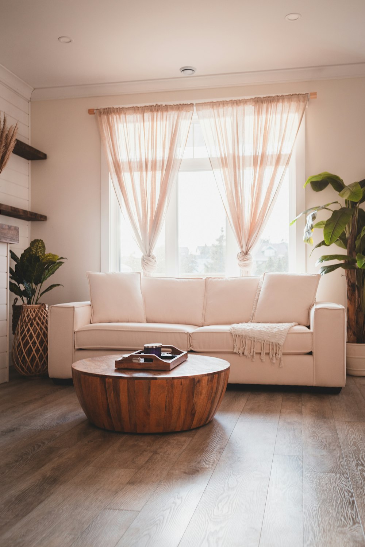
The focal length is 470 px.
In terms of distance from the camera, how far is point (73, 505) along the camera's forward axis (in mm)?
1588

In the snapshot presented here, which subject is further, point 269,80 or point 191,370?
point 269,80

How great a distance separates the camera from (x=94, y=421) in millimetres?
2482

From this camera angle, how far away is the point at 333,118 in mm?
4414

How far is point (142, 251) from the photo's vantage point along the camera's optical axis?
4.64m

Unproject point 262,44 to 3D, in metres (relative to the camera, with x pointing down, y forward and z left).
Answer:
(-1.93, 3.95, -0.68)

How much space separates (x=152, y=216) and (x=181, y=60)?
1.44m

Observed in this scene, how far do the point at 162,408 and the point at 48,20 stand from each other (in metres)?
2.99

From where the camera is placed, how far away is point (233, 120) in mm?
4523

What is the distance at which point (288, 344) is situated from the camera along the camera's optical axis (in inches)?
133

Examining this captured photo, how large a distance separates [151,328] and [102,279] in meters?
0.78

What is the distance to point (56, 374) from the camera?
369 centimetres

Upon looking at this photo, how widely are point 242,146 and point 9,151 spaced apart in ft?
6.93

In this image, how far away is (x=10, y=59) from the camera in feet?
13.7

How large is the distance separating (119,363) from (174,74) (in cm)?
314

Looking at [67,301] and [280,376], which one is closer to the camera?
[280,376]

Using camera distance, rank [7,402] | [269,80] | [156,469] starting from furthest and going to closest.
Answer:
[269,80]
[7,402]
[156,469]

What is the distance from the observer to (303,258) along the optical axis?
4.45m

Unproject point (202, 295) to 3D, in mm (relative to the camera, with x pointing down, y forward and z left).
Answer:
(197, 4129, -171)

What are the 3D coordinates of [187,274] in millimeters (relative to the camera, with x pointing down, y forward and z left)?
(9, 4738, -53)

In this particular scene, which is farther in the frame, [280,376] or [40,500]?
[280,376]

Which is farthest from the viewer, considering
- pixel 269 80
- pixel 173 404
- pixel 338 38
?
pixel 269 80

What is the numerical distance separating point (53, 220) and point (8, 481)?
3.50 m
